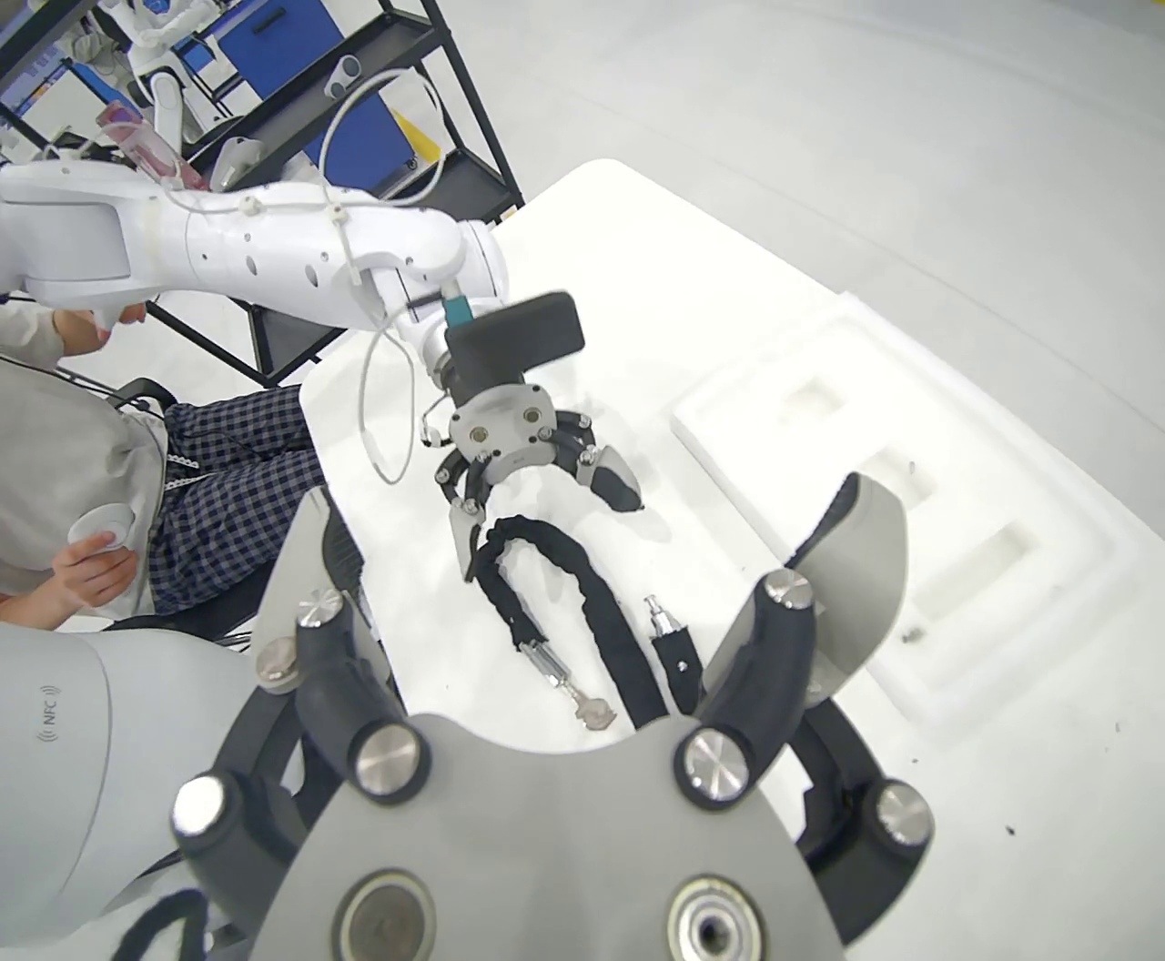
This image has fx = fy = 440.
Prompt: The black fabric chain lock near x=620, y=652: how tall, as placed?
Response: 0.9 in

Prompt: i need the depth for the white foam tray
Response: 11.4 in

